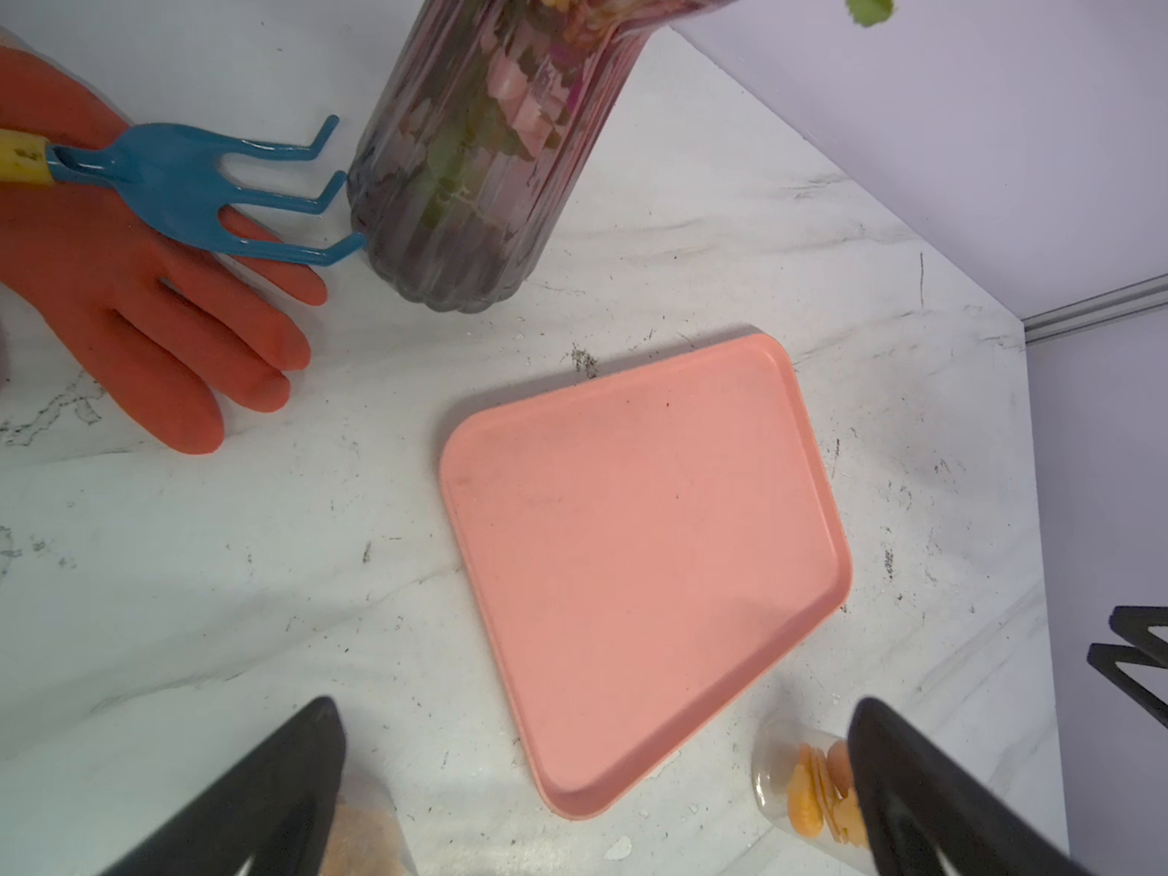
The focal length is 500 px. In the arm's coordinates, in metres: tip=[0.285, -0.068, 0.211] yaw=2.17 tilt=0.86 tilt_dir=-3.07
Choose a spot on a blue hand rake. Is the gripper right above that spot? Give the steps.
Blue hand rake: pixel (184, 177)
Going straight down, the gripper lands at: (410, 633)
Offset right in the image ≈ -0.118 m
Offset up in the image ≈ 0.189 m
Image right, in the arm's axes = (cos(yaw), sin(yaw)) = (cos(2.17), sin(2.17)) = (-0.564, 0.826)
Image up, in the arm's axes = (-sin(yaw), cos(yaw)) = (-0.826, -0.564)
Move = offset right * image right + offset up * image up = -0.118 * (-0.564, 0.826) + 0.189 * (-0.826, -0.564) = (-0.090, -0.204) m
New position = tip + move = (0.285, -0.068) + (-0.090, -0.204) = (0.195, -0.272) m
Distance to move = sqrt((-0.090)^2 + (-0.204)^2) = 0.223 m
Lined up (within 0.02 m)? 0.223 >= 0.02, so no
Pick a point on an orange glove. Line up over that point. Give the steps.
Orange glove: pixel (91, 293)
Going straight down, the gripper lands at: (410, 633)
Offset right in the image ≈ -0.137 m
Offset up in the image ≈ 0.129 m
Image right, in the arm's axes = (cos(yaw), sin(yaw)) = (cos(2.17), sin(2.17)) = (-0.564, 0.826)
Image up, in the arm's axes = (-sin(yaw), cos(yaw)) = (-0.826, -0.564)
Move = offset right * image right + offset up * image up = -0.137 * (-0.564, 0.826) + 0.129 * (-0.826, -0.564) = (-0.029, -0.186) m
New position = tip + move = (0.285, -0.068) + (-0.029, -0.186) = (0.256, -0.254) m
Distance to move = sqrt((-0.029)^2 + (-0.186)^2) = 0.188 m
Already lined up (within 0.02 m)? 0.188 >= 0.02, so no
